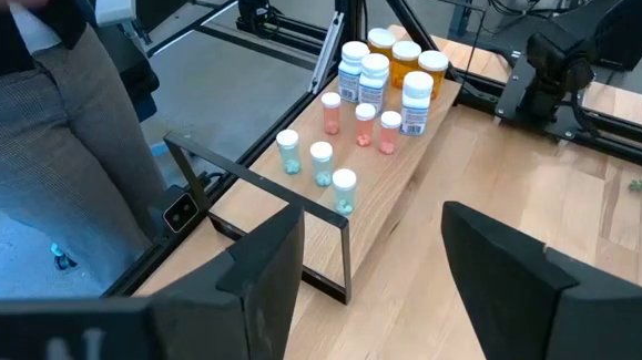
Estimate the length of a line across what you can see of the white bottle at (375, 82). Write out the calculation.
Real size ≈ 3.8 cm
Edges: (359, 80), (386, 84)
Apparent size = √((386 - 359)² + (84 - 80)²) = 27 px
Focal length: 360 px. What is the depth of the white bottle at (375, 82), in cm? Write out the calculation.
Distance = focal length × real size / apparent size = 360 × 3.8 / 27 = 50.7 cm
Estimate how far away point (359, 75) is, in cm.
52.8
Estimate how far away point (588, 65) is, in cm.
50.4
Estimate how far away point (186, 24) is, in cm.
248.6
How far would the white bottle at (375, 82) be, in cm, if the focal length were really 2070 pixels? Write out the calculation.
Distance = focal length × real size / apparent size = 2070 × 3.8 / 27 = 291.3 cm
